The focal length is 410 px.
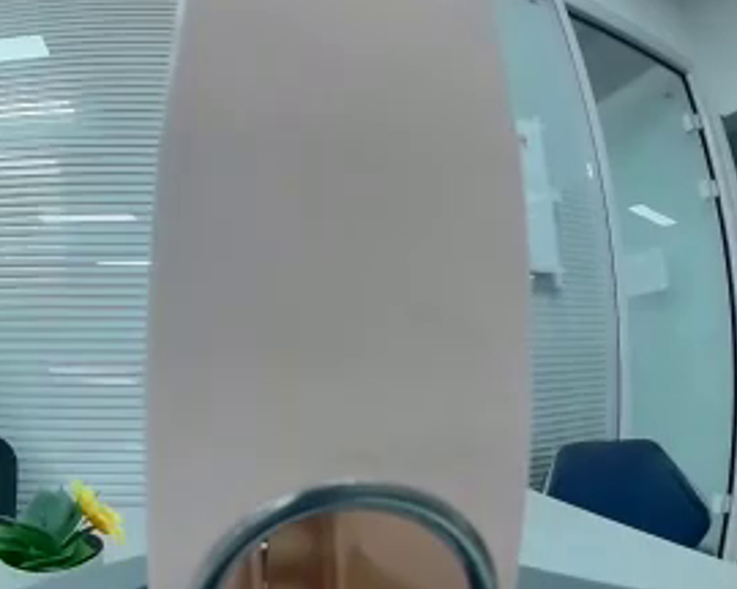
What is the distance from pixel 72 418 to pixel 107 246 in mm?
360

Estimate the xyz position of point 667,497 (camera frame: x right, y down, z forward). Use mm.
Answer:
(726, 453, 821)

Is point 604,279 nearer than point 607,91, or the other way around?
point 604,279

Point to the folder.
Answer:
(342,197)

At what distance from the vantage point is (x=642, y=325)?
1510mm

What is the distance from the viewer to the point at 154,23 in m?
0.847

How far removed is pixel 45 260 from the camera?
68.4cm

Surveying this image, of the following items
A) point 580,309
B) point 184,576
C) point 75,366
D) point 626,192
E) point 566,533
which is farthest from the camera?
point 626,192

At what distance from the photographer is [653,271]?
5.116ft

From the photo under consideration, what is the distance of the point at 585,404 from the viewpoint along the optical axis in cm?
111.5

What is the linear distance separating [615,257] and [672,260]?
68.3 centimetres

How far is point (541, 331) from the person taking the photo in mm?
1084

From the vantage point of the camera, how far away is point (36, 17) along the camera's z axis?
0.743 metres

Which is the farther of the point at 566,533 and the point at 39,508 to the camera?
the point at 566,533

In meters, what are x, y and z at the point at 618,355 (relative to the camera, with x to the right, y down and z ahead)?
(0.769, 0.171, 1.190)

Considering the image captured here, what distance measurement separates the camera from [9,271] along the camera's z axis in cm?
65.3

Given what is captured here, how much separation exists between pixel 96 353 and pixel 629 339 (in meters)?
1.442

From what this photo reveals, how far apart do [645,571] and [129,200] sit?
1082 mm
